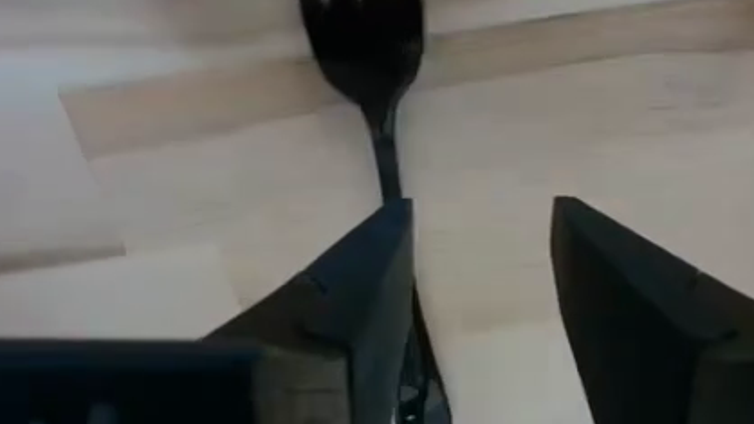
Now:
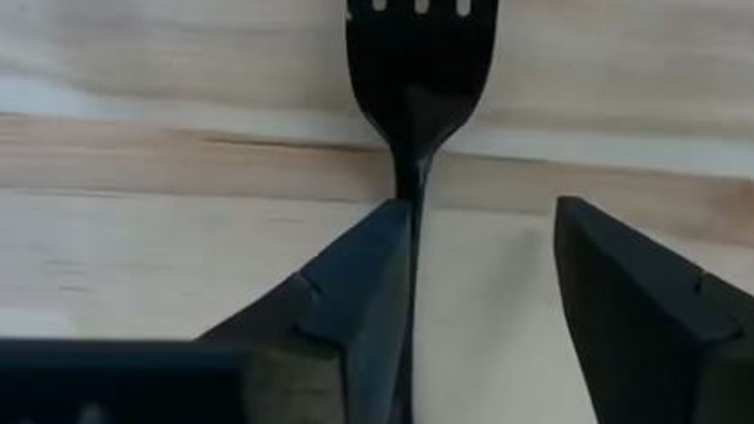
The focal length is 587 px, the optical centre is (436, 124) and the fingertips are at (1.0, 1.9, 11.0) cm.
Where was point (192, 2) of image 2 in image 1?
out of view
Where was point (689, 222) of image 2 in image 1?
[718, 37]
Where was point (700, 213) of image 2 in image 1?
[728, 26]
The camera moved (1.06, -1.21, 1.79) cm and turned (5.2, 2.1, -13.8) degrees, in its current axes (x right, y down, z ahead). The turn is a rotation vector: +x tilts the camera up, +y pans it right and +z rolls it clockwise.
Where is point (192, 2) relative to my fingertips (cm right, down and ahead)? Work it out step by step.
Same point in image 1: out of view, so can't triangulate
Depth by eye ≈ 9.8 cm
Right of the camera = (x - centre x) · depth / focal length = (192 - 436) · 9.8 / 587 = -4.1 cm
Down from the camera = (y - centre y) · depth / focal length = (2 - 124) · 9.8 / 587 = -2.0 cm
From the fingertips = (right, down, depth) - fingertips = (-4.1, -2.0, 9.8) - (1.0, 1.9, 11.0) = (-5.1, -3.9, -1.2) cm
Is that point where the fingertips would close? no
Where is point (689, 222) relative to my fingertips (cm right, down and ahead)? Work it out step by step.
Same point in image 1: (718, 37)
Lens distortion: small
With the camera's turn undone = (718, 37) rotated by (-5.2, -2.1, 13.8) degrees = (697, 157)
Disparity in y = 157 - 222 = -65 px
Pixels from centre = 157 - 124 = 33 px
Depth = (focal length · move down - pixels from centre · move ahead) / disparity = (587 · (-1.21) - 33 · 1.79) / (-65) = (-710.27 - 59.07) / (-65) = -769.34 / (-65) = 11.8 cm
Right of the camera = (x - centre x) · depth / focal length = (689 - 436) · 11.8 / 587 = 5.1 cm
Down from the camera = (y - centre y) · depth / focal length = (222 - 124) · 11.8 / 587 = 2.0 cm
From the fingertips = (right, down, depth) - fingertips = (5.1, 2.0, 11.8) - (1.0, 1.9, 11.0) = (4.1, 0.1, 0.8) cm
Is that point where the fingertips would close? maybe
